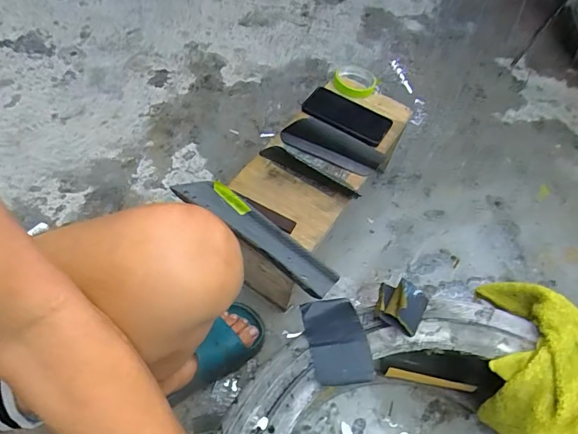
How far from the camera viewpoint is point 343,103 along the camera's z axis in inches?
31.85

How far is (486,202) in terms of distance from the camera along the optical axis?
3.055 feet

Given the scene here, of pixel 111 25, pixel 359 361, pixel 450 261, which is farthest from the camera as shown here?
pixel 111 25

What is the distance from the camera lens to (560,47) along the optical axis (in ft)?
3.791

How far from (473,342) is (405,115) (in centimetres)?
44.2

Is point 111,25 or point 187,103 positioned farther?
point 111,25

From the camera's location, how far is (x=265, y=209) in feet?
2.117

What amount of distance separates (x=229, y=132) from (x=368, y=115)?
356 millimetres

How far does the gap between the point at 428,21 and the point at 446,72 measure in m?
0.262

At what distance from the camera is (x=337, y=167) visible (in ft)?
2.312

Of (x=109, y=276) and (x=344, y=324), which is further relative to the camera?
(x=344, y=324)

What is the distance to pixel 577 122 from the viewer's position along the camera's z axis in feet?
3.635

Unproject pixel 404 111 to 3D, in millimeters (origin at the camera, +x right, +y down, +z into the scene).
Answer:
(221, -200, 792)

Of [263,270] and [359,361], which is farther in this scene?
[263,270]

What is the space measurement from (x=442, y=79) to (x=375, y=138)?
50.9 cm

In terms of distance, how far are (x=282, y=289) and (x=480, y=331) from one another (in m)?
0.308

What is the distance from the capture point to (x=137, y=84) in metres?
1.055

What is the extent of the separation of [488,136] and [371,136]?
0.439 metres

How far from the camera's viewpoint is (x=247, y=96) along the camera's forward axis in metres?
1.055

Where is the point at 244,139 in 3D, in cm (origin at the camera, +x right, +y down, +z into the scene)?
(-10.7, -18.4, 99.2)

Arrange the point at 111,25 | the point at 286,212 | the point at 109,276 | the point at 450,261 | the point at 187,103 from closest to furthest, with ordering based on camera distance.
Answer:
the point at 109,276 → the point at 286,212 → the point at 450,261 → the point at 187,103 → the point at 111,25

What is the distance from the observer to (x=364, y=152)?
71.4 centimetres

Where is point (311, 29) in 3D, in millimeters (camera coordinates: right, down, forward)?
(66, -549, 1216)
